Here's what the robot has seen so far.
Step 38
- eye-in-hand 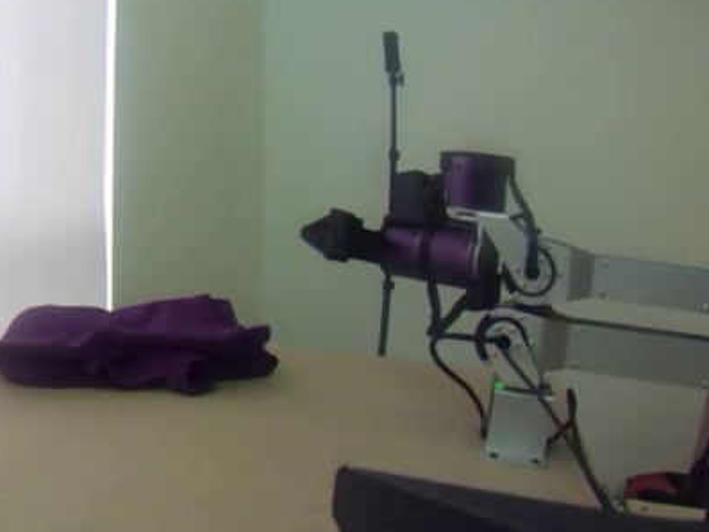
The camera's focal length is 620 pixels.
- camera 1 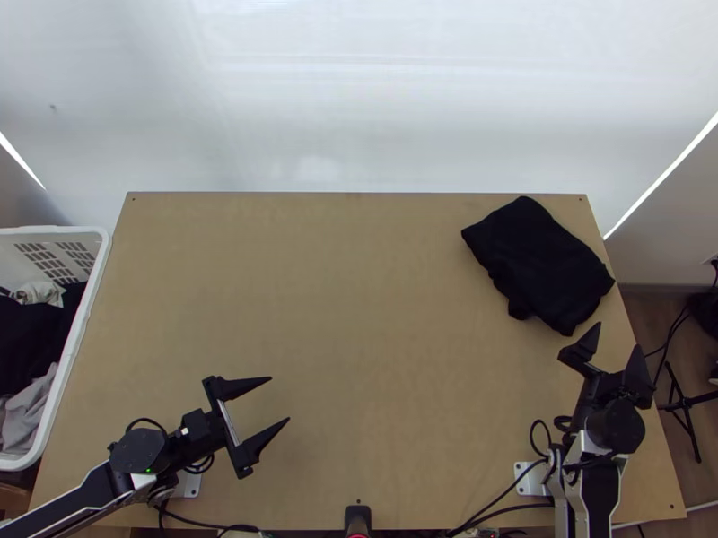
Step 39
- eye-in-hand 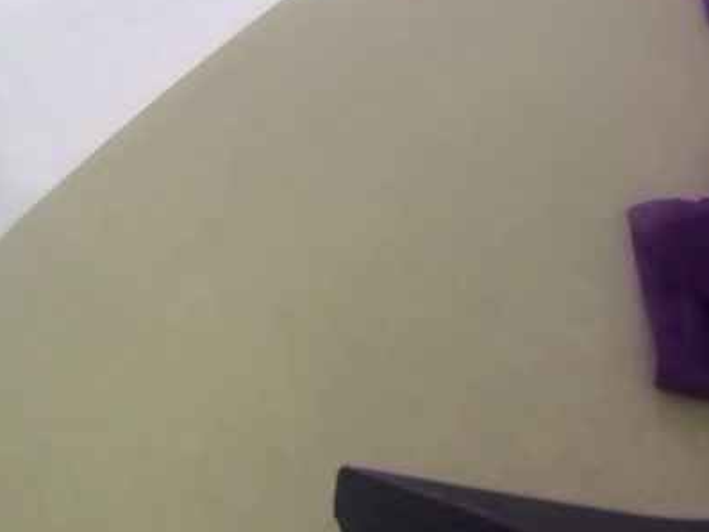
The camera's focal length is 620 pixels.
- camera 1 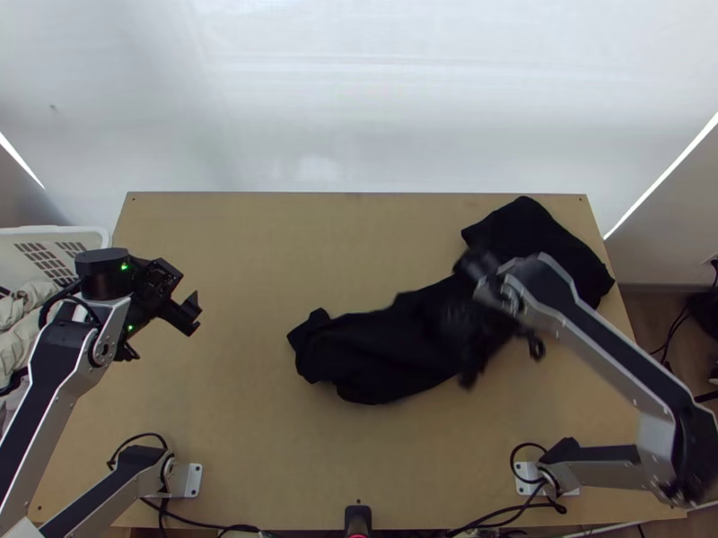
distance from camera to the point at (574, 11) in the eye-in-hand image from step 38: 1.59 m
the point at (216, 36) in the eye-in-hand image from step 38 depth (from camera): 1.61 m
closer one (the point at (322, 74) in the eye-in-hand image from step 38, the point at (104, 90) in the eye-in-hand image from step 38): the point at (104, 90) in the eye-in-hand image from step 38
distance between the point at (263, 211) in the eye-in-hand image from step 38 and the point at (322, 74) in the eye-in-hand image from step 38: 0.49 m
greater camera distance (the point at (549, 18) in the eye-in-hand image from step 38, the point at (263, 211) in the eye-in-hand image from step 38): the point at (263, 211) in the eye-in-hand image from step 38
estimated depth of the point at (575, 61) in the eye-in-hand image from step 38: 1.61 m
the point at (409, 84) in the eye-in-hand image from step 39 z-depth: 0.42 m
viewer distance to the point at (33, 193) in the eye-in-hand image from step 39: 0.58 m
